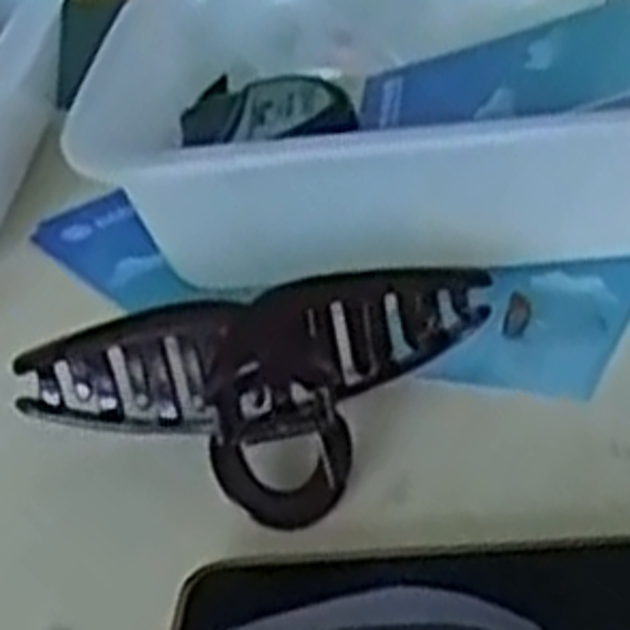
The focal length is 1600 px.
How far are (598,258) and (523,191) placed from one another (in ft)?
0.143

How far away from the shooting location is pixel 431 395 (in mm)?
488

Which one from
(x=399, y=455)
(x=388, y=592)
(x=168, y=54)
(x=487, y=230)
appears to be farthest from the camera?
(x=168, y=54)

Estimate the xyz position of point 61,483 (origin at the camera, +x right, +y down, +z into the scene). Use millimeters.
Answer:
(-74, 49, 470)

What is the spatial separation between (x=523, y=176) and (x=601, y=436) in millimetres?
99

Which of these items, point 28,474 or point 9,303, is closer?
point 28,474

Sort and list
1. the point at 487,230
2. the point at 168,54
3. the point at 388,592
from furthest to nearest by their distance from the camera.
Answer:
the point at 168,54, the point at 487,230, the point at 388,592

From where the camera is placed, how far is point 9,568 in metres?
0.445

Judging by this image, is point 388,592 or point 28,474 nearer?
point 388,592

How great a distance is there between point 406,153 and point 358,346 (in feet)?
0.205

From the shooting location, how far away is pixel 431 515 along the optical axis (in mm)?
435

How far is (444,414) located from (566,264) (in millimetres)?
97

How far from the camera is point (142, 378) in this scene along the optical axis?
489 mm

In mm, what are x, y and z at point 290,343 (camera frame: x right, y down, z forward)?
(-7, 9, 484)

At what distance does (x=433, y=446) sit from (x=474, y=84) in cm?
17.4

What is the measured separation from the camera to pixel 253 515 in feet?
1.459

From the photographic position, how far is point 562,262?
546 millimetres

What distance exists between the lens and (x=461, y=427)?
1.534ft

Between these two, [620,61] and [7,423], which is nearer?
[7,423]

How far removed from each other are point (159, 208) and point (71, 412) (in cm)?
8.6

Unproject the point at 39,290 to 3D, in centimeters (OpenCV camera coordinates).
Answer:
(-9.9, -0.9, 58.3)

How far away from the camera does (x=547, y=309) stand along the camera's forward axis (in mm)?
521

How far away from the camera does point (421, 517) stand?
435mm
